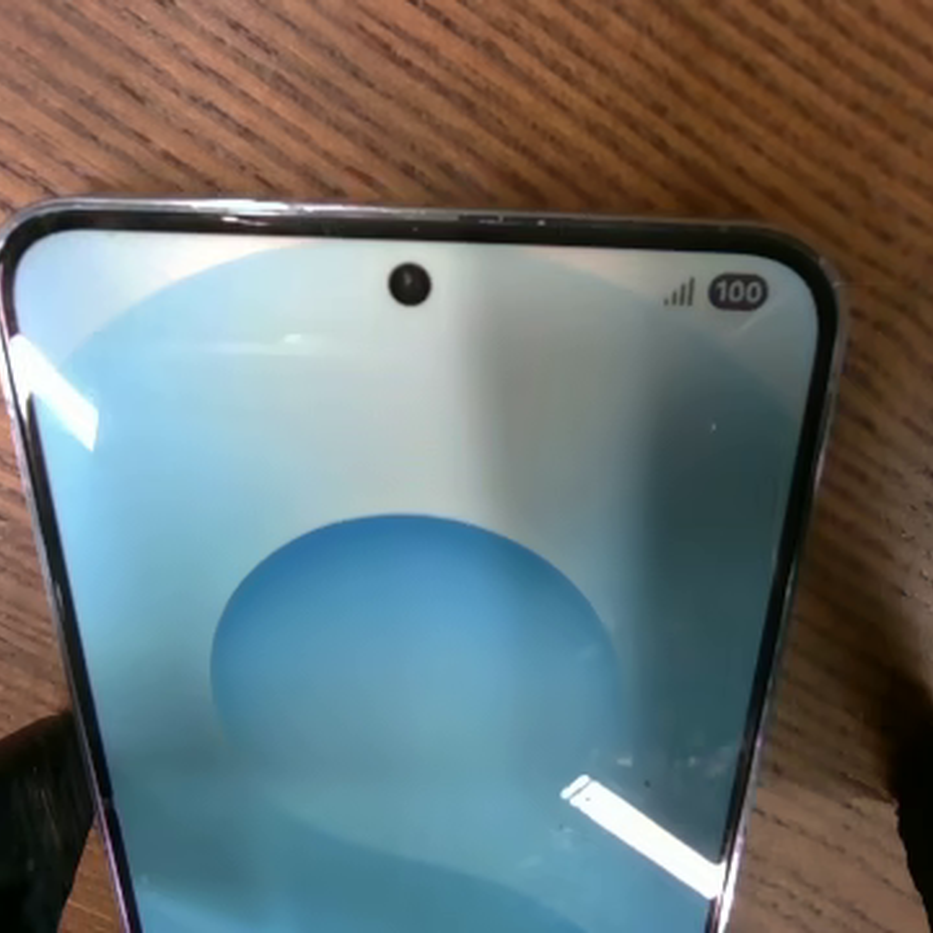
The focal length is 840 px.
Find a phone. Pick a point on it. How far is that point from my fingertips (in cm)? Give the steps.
Where the fingertips would meet: at (500, 766), depth ≈ 9.5 cm
Phone: at (418, 436), depth ≈ 7.8 cm
Forward = object depth - fingertip depth = 7.8 - 9.5 = -1.7 cm
Right of the fingertips ≈ -0.7 cm
Down from the fingertips ≈ -3.7 cm
Distance = √(forward² + right² + down²) = √((-1.7)² + (-0.7)² + (-3.7)²) = 4.1 cm
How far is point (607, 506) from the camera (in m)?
0.081
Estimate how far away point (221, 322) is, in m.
0.074
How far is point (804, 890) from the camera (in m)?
0.105
